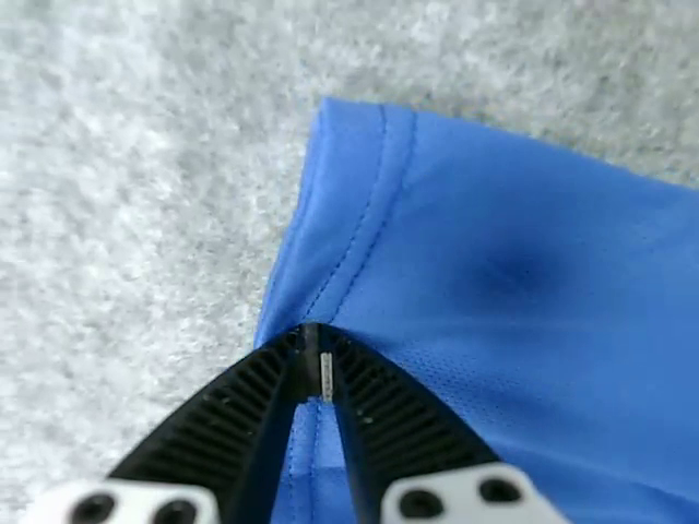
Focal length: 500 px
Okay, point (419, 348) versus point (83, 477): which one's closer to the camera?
Point (419, 348) is nearer the lens.
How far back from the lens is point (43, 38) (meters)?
Approximately 0.096 m.
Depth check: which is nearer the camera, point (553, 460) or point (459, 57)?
The nearer one is point (459, 57).
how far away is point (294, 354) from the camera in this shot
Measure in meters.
Estimated at 0.112 m.
